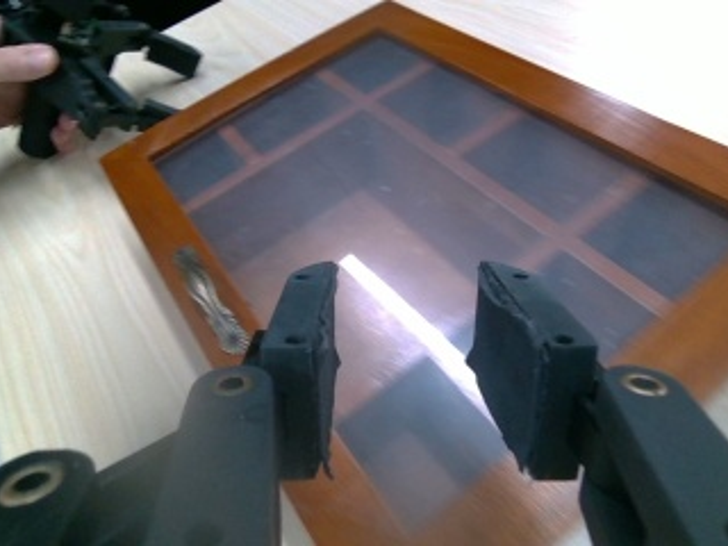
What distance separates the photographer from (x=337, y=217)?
0.214 metres

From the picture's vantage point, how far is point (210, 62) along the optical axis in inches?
16.74

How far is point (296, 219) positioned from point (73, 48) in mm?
216

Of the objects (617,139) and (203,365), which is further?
(203,365)

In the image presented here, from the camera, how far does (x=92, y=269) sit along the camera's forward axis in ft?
0.979

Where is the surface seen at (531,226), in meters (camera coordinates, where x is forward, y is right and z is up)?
(0.189, 0.064, 0.018)

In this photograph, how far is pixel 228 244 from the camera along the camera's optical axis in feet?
0.703

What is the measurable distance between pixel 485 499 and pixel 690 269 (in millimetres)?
101

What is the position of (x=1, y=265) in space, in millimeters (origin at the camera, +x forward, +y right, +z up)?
(318, -235, 5)

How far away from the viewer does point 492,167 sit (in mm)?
212

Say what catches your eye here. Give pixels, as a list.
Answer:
- glass lid (517, 171)

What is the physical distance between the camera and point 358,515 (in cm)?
13.5

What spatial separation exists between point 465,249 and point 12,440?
0.234 metres

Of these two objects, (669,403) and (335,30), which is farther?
(335,30)

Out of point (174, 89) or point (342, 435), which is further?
point (174, 89)

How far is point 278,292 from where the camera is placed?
19.5 cm

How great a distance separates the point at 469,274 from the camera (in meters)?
0.184

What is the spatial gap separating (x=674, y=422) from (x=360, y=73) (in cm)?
25.2
